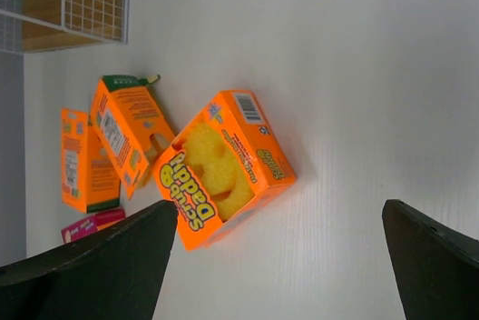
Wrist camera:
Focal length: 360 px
Input: Relative to the TCP, is the box at column 233, row 121 off to the right? Write 1 for yes and 0 for no.
Output: 0
Input: Say whether the orange pack at column 130, row 124 is left of the gripper. Write 1 for yes and 0 for no.
Output: 1
Input: gripper pushed 10 inches where it points... still short of the orange pack at column 130, row 124? Write 1 for yes and 0 for no.
Output: 0
Input: Suppose you drive the end effector forward by 4 inches. Would you still come up short of the box at column 233, row 121? Write 1 for yes and 0 for no.
Output: 1
